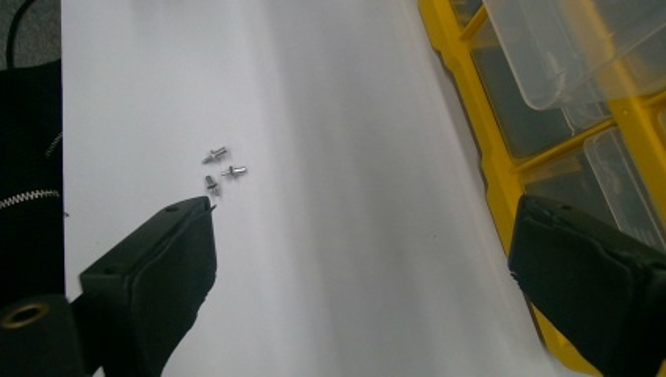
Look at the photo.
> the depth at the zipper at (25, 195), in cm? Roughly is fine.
24 cm
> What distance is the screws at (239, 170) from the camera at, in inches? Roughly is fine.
10 in
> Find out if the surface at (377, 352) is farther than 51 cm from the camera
No
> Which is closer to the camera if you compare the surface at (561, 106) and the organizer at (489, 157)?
The surface at (561, 106)
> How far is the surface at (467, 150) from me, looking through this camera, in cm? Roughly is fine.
28 cm
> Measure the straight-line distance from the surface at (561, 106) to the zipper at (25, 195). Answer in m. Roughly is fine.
0.33 m
